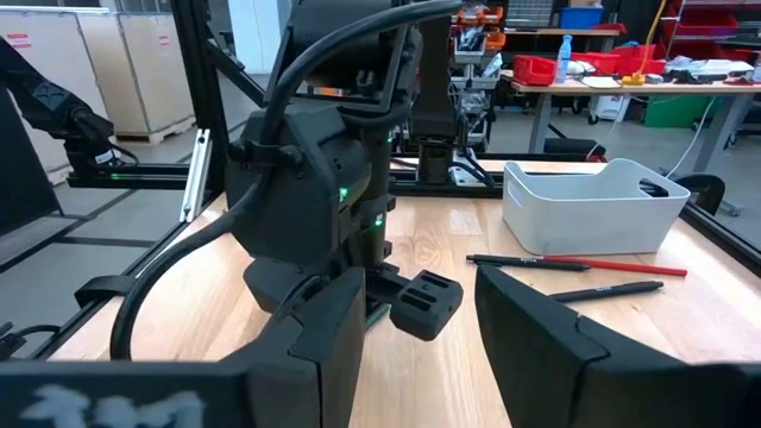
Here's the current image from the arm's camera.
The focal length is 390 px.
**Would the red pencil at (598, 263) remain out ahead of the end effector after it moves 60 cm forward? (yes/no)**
no

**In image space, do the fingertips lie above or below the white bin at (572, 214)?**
The fingertips appear below the white bin at (572, 214) in the picture.

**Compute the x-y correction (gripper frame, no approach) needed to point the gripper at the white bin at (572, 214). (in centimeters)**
The sideways and vertical offset from the gripper's axis to the white bin at (572, 214) is 21 cm to the right and 10 cm down.

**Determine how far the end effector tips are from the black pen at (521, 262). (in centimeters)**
Close to 38 cm.

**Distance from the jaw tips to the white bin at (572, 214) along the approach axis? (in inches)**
That'd be 13 in.

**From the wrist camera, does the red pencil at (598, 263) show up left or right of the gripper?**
Should be right.

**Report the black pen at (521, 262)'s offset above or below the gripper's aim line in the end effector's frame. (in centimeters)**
The up/down offset of the black pen at (521, 262) from the tool axis, in the gripper's own frame, is 16 cm down.

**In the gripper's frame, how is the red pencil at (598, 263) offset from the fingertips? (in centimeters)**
It's 25 cm to the right, 16 cm down and 31 cm forward in the gripper's frame.

